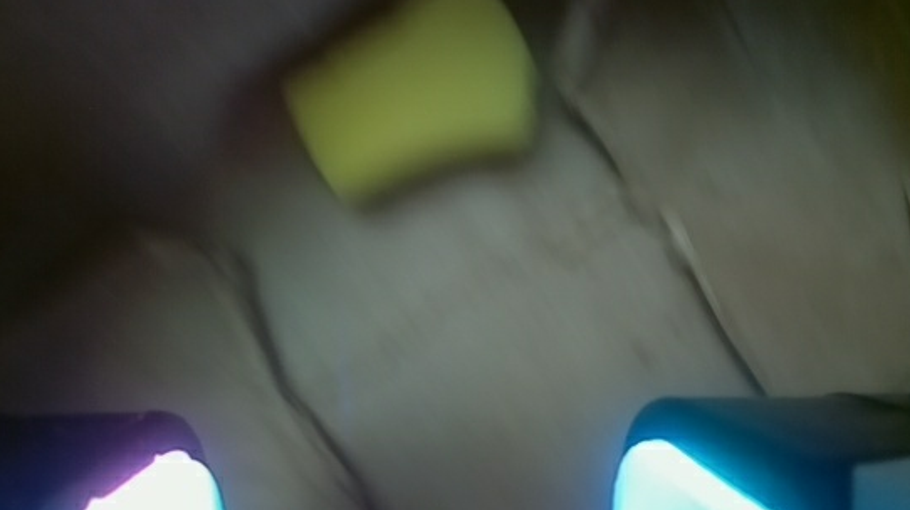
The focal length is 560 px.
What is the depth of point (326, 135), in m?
0.125
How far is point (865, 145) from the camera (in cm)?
14.4
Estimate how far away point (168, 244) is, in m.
0.148
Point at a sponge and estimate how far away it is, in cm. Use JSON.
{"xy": [417, 79], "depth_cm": 12.5}
